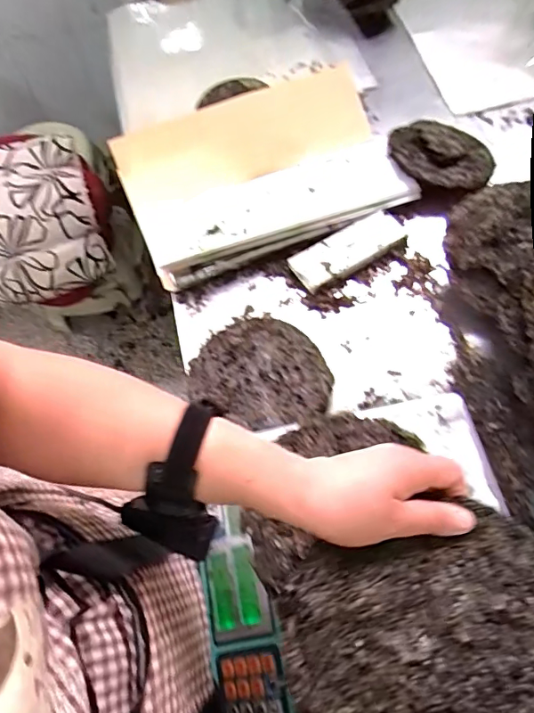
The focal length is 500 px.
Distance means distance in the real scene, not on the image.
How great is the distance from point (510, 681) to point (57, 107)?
1.814 metres

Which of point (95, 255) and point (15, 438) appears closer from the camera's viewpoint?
point (15, 438)

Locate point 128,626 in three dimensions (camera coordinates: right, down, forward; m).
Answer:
(-0.091, 0.177, 0.328)

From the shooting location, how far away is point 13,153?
3.704 ft

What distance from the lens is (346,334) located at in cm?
79.4

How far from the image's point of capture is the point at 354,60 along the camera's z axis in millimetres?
1125

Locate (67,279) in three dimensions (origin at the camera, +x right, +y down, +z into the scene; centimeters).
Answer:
(-47.8, -18.4, 119.5)

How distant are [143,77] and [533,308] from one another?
1.080m

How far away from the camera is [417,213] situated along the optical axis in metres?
0.886

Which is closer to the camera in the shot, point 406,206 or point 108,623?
point 108,623

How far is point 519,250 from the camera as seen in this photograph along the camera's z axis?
0.742 meters

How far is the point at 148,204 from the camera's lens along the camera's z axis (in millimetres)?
906

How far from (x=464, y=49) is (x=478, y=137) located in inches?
9.91

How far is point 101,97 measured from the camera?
61.20 inches

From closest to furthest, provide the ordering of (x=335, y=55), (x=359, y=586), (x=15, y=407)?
1. (x=15, y=407)
2. (x=359, y=586)
3. (x=335, y=55)

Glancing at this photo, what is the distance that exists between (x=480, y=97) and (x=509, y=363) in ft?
1.927

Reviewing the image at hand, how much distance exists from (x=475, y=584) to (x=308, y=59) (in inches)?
45.05

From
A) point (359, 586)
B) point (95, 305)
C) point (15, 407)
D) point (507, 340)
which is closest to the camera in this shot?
point (15, 407)

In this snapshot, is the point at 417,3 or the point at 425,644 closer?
the point at 425,644

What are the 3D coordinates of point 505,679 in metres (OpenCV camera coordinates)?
(0.141, 0.191, 0.296)

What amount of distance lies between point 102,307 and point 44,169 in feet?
1.374

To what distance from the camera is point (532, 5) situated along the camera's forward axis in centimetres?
107.7

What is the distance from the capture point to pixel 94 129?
5.350 feet
